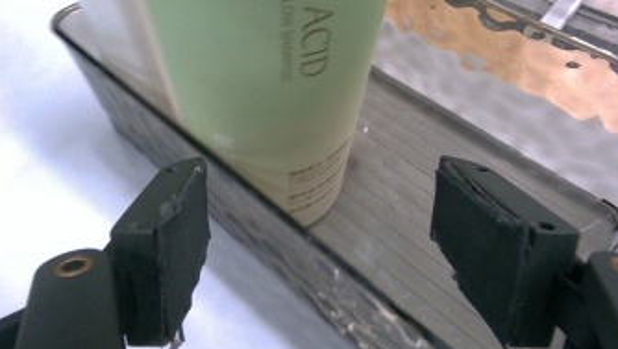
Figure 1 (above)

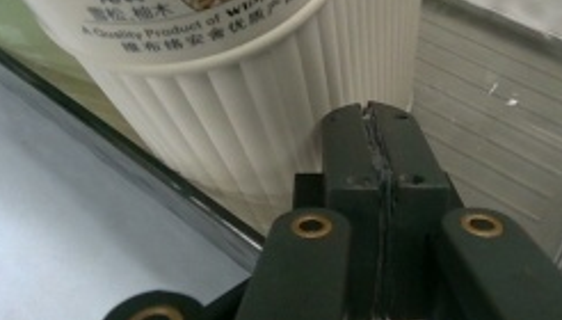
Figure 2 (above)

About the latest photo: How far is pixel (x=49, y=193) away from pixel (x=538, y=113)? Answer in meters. 0.194 metres.
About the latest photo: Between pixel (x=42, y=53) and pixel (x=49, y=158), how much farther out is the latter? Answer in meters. 0.091 metres.
